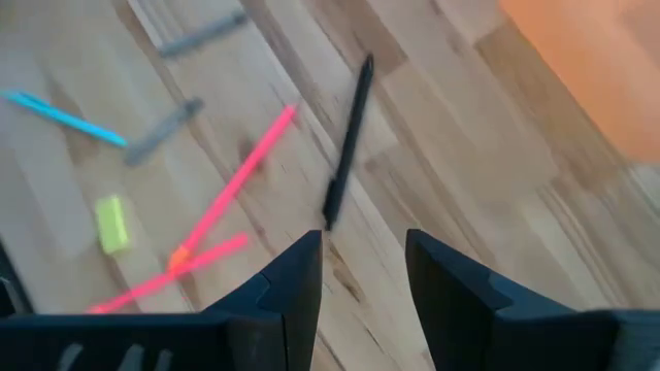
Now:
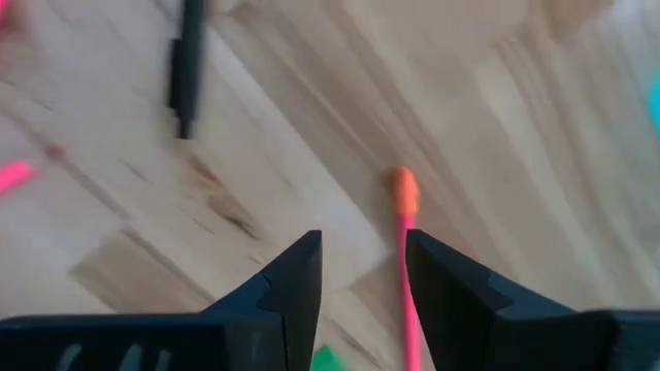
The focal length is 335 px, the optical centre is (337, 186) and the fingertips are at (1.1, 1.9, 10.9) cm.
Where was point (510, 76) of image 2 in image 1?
[549, 212]
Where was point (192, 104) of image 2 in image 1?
[335, 213]
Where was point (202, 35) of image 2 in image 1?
[347, 175]
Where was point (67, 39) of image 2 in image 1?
[282, 176]
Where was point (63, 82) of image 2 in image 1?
[274, 197]
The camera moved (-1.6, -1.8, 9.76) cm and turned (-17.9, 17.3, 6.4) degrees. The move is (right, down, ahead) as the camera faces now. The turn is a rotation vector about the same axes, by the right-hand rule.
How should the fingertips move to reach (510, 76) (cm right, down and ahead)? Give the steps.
Match in image 1: (549, 212)
Lens distortion: small
With the camera's turn undone = (549, 212) rotated by (17.9, -17.3, -6.4) degrees = (427, 92)
Shift in x = 427 - 510 = -83 px
Pixels from centre = 427 - 337 = 90 px
Depth = (focal length · move right - pixels from centre · move ahead) / shift = (335 · (-1.6) - 90 · 9.76) / (-83) = (-536 - 878.4) / (-83) = -1414.4 / (-83) = 17.0 cm
Right of the camera = (x - centre x) · depth / focal length = (510 - 337) · 17.0 / 335 = 8.8 cm
Down from the camera = (y - centre y) · depth / focal length = (76 - 186) · 17.0 / 335 = -5.6 cm
From the fingertips = (right, down, depth) - fingertips = (8.8, -5.6, 17.0) - (1.1, 1.9, 10.9) = (7.7, -7.5, 6.1) cm
Between the fingers? no
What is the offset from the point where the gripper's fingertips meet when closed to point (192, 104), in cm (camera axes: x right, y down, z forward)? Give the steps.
Match in image 1: (335, 213)
Lens distortion: small
With the camera's turn undone = (335, 213) rotated by (17.9, -17.3, -6.4) degrees = (226, 111)
Shift in x = 226 - 192 = 34 px
Pixels from centre = 226 - 337 = -111 px
Depth = (focal length · move right - pixels from centre · move ahead) / shift = (335 · (-1.6) - (-111) · 9.76) / 34 = (-536 - (-1083.36)) / 34 = 547.36 / 34 = 16.1 cm
Right of the camera = (x - centre x) · depth / focal length = (192 - 337) · 16.1 / 335 = -7.0 cm
Down from the camera = (y - centre y) · depth / focal length = (104 - 186) · 16.1 / 335 = -3.9 cm
From the fingertips = (right, down, depth) - fingertips = (-7.0, -3.9, 16.1) - (1.1, 1.9, 10.9) = (-8.1, -5.8, 5.2) cm
Between the fingers? no
